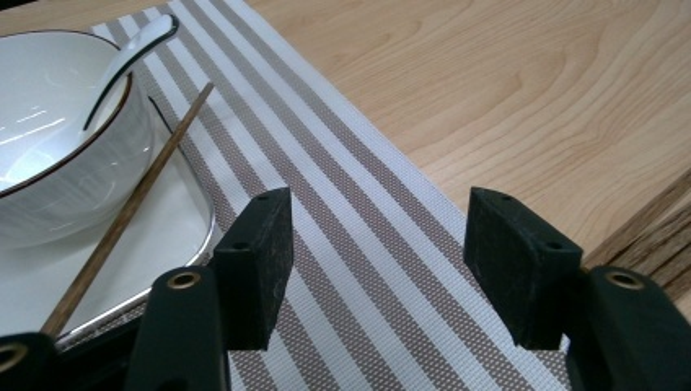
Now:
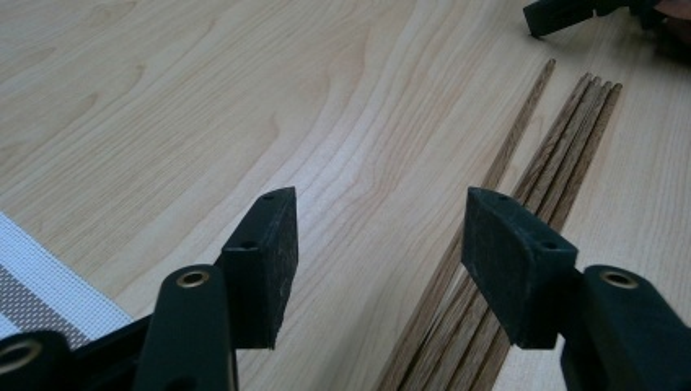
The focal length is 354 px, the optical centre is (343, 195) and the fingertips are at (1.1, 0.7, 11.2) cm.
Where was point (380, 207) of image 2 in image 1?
[600, 153]
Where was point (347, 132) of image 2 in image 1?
[578, 97]
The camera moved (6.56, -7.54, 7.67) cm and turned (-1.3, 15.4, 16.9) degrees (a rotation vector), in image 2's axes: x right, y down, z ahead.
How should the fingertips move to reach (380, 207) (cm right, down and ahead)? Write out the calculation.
Same point in image 1: (600, 153)
Lens distortion: small
With the camera's turn undone = (600, 153) rotated by (1.3, -15.4, -16.9) degrees = (458, 100)
Shift in y = 100 - 207 = -107 px
Pixels from centre = 100 - 195 = -95 px
Depth = (focal length * move down - pixels from centre * move ahead) / shift = (354 * (-7.54) - (-95) * 7.67) / (-107) = (-2669.16 - (-728.65)) / (-107) = -1940.51 / (-107) = 18.1 cm
Right of the camera = (x - centre x) * depth / focal length = (380 - 343) * 18.1 / 354 = 1.9 cm
Down from the camera = (y - centre y) * depth / focal length = (207 - 195) * 18.1 / 354 = 0.6 cm
Offset = (right, down, depth) - fingertips = (1.9, 0.6, 18.1) - (1.1, 0.7, 11.2) = (0.8, -0.1, 6.9) cm
Would closing now pinch that exact spot? no
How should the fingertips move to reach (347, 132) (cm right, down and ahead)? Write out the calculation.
Same point in image 1: (578, 97)
Lens distortion: small
With the camera's turn undone = (578, 97) rotated by (1.3, -15.4, -16.9) degrees = (428, 56)
Shift in x = 428 - 347 = 81 px
Pixels from centre = 428 - 343 = 85 px
Depth = (focal length * move right - pixels from centre * move ahead) / shift = (354 * 6.56 - 85 * 7.67) / 81 = (2322.24 - 651.95) / 81 = 1670.29 / 81 = 20.6 cm
Right of the camera = (x - centre x) * depth / focal length = (347 - 343) * 20.6 / 354 = 0.2 cm
Down from the camera = (y - centre y) * depth / focal length = (132 - 195) * 20.6 / 354 = -3.7 cm
Offset = (right, down, depth) - fingertips = (0.2, -3.7, 20.6) - (1.1, 0.7, 11.2) = (-0.9, -4.4, 9.4) cm
Would closing now pinch that exact spot? no
